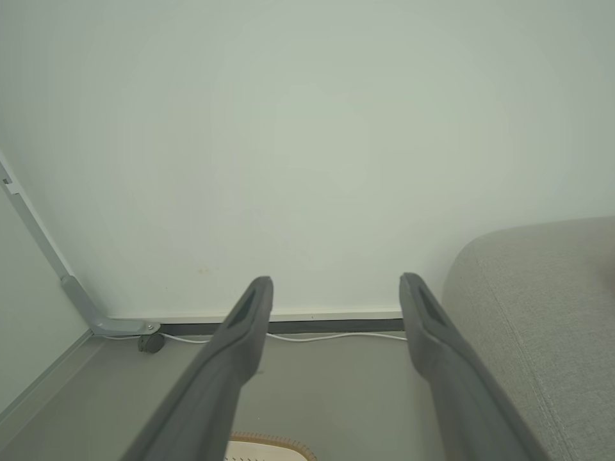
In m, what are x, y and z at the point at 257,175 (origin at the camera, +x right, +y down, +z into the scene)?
(-0.104, -0.115, 0.676)

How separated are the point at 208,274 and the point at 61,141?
0.430 m

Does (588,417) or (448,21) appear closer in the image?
(588,417)

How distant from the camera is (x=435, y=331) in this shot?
0.261 feet

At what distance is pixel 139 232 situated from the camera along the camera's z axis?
0.809 meters

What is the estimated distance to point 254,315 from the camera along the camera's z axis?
3.53 inches

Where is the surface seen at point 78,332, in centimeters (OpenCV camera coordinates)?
(-64.6, 28.9, 90.1)

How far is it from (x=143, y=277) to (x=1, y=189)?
0.364m

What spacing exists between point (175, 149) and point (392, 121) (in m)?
0.442

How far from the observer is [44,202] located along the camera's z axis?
817mm

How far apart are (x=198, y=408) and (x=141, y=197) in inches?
31.14

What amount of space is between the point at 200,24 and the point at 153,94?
0.530ft

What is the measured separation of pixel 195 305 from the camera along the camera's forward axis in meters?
0.896

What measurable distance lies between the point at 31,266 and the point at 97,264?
0.141m

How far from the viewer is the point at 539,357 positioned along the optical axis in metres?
0.260

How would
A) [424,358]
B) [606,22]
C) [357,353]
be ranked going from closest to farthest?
[424,358]
[606,22]
[357,353]

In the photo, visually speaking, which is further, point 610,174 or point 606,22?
point 610,174

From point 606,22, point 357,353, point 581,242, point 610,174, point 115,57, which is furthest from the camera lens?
point 357,353

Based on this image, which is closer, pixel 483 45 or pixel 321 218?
pixel 483 45

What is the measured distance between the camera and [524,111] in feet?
1.718

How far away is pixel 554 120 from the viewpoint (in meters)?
0.518

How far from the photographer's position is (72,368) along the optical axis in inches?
34.71

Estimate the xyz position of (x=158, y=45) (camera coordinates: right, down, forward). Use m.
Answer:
(-0.263, -0.327, 0.595)
